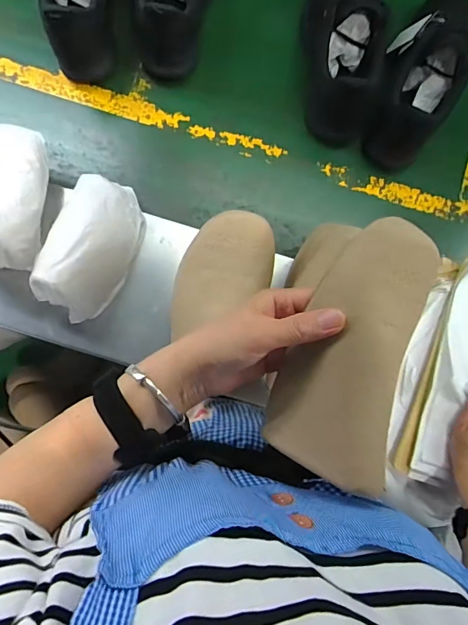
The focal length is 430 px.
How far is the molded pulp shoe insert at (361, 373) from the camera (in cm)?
30.5
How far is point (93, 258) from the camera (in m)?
0.586
